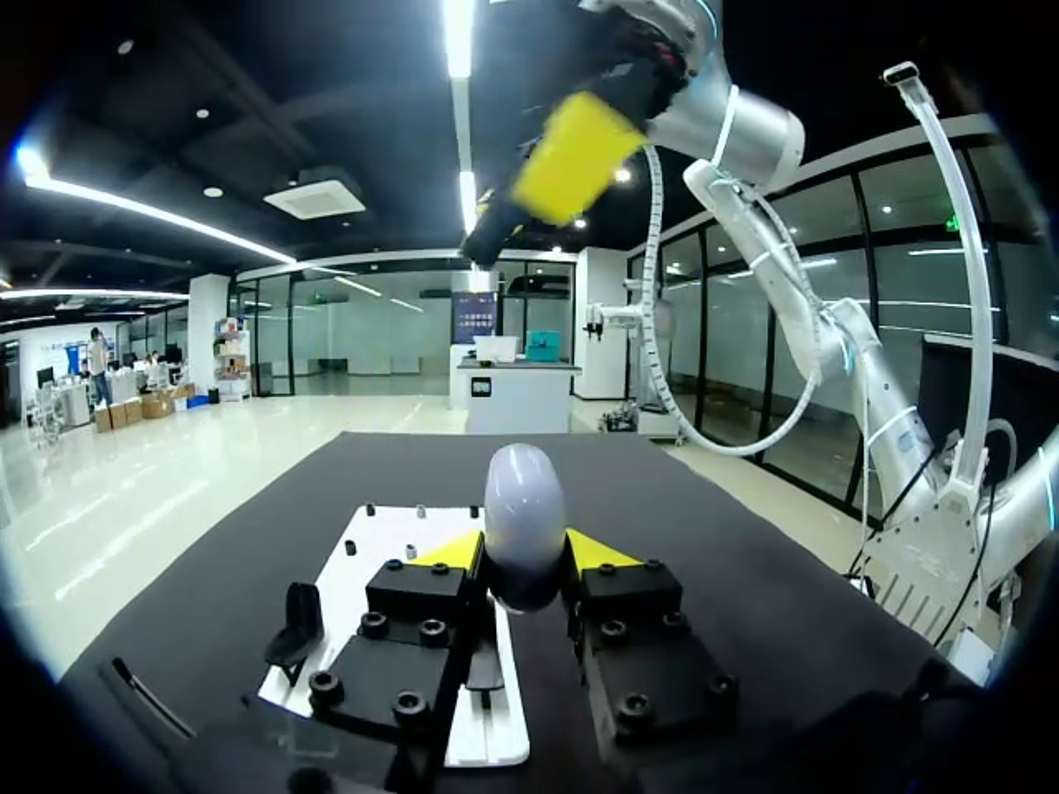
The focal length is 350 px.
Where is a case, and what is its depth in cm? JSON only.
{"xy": [523, 523], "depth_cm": 9.6}
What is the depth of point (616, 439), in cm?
73.7
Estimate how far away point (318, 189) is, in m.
2.484
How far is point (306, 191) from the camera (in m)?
2.438
